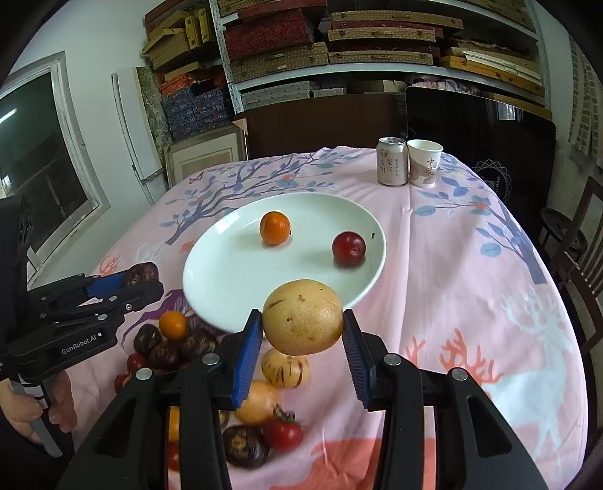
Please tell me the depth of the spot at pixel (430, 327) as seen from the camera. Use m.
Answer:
About 0.194 meters.
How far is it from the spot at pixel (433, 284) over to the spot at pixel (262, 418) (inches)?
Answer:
About 8.6 inches.
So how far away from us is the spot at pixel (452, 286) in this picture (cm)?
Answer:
About 21.7 centimeters.
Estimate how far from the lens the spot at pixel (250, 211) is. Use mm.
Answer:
About 368 millimeters.
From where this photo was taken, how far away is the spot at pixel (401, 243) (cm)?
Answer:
About 29.5 centimeters.
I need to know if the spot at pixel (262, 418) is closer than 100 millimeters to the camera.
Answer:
No.
